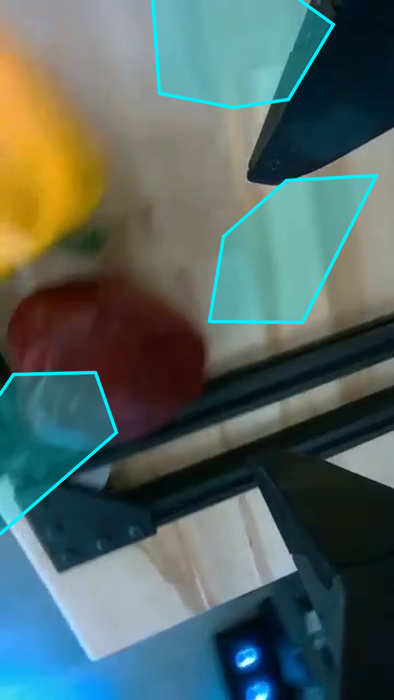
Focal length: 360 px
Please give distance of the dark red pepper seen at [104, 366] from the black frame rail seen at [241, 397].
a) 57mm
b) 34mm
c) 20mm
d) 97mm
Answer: d)
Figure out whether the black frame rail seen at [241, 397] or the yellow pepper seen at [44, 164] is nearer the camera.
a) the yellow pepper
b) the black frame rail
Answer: a)
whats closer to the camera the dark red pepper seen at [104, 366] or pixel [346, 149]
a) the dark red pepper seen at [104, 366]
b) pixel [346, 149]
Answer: b)
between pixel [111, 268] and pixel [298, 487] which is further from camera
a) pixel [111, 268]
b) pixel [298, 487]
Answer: a)
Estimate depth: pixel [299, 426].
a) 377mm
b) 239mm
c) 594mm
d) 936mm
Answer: b)
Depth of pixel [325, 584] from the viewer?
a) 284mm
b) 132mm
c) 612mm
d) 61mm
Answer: d)
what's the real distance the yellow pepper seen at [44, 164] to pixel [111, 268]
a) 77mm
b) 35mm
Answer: a)
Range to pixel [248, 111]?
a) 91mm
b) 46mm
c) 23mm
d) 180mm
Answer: d)
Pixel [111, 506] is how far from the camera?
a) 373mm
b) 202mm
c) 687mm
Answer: b)
